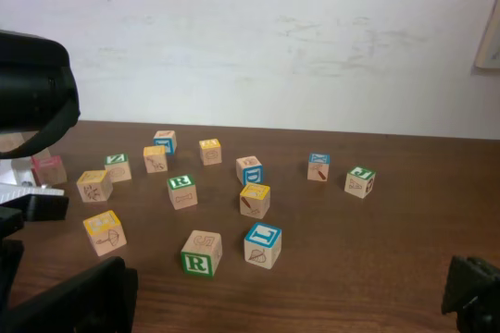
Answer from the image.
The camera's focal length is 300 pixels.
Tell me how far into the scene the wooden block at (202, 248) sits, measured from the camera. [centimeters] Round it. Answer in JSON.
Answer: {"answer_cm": 29}
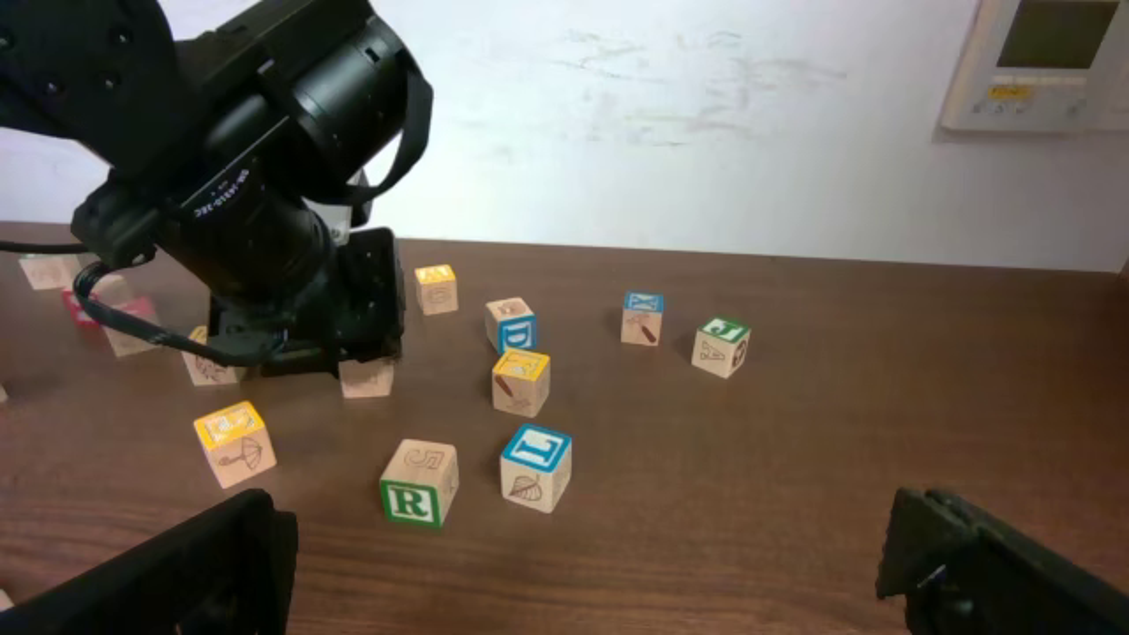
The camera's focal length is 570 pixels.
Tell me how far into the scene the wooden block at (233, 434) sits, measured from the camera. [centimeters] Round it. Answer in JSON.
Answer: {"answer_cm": 31}
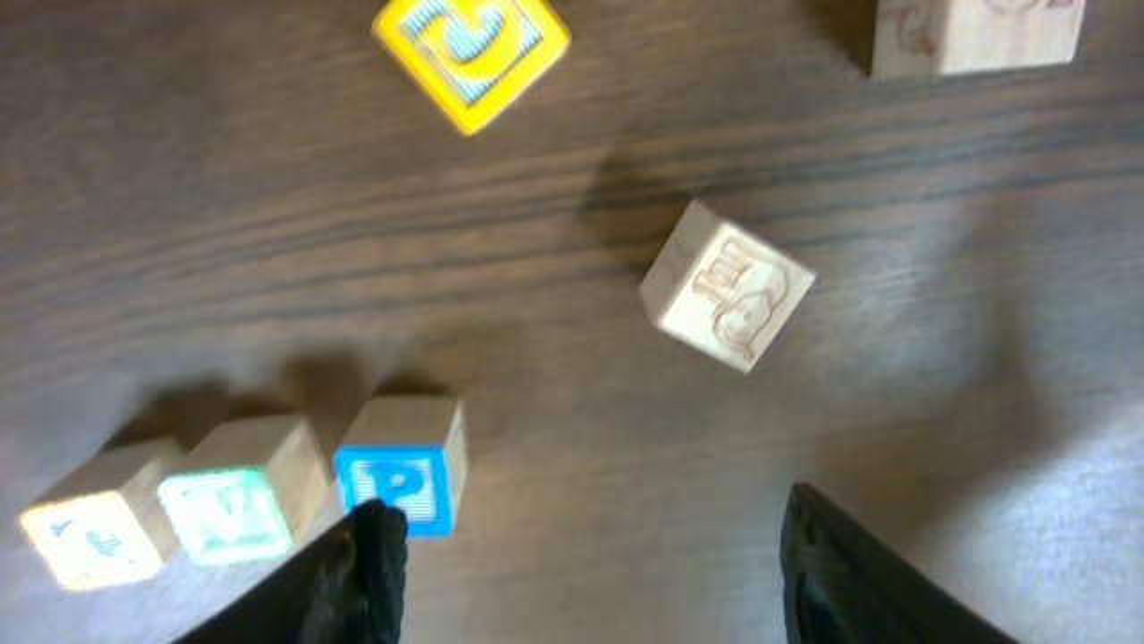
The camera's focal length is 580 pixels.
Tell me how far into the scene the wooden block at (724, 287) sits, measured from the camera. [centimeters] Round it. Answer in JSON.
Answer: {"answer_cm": 15}
